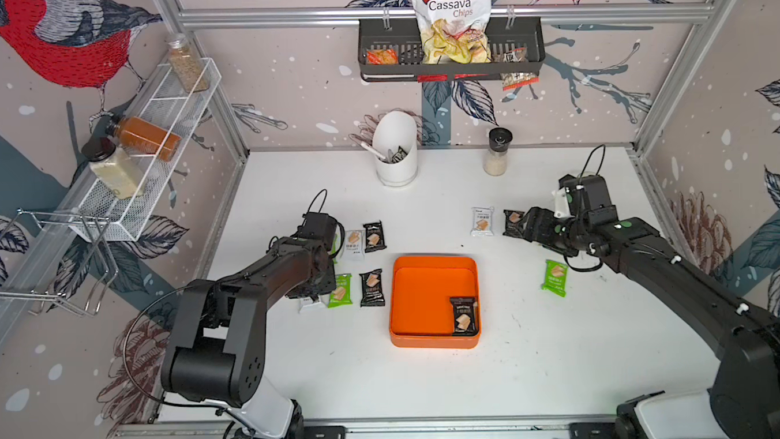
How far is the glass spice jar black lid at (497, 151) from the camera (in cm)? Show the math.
Edges: (493, 175), (501, 127)
Actual span ≈ 13.5 cm
Span in pixels = √((501 - 493)² + (175 - 127)²) = 49 px
Focal length ≈ 420 px
Distance from the camera = focal length · actual span / span in pixels = 420 · 13.5 / 49 = 115.7 cm
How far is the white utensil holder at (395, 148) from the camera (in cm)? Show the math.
Edges: (395, 111), (395, 186)
Actual span ≈ 19.6 cm
Span in pixels = 186 - 111 = 75 px
Distance from the camera = focal length · actual span / span in pixels = 420 · 19.6 / 75 = 109.8 cm
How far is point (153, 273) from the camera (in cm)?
88.5
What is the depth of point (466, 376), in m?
0.832
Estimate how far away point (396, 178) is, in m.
1.107
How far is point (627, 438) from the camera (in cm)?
65.8
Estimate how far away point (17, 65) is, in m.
0.611
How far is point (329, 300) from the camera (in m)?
0.921
